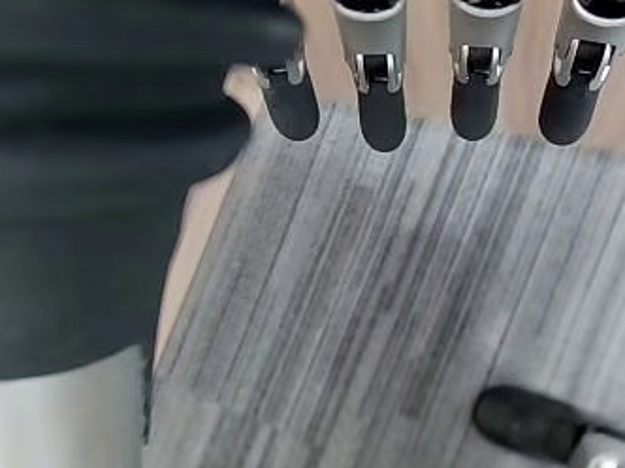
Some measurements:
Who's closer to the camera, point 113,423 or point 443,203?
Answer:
point 113,423
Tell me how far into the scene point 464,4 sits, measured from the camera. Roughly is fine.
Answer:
0.13 m
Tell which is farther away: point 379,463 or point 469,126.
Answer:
point 379,463
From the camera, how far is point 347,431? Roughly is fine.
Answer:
0.63 m
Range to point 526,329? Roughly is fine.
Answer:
0.60 m
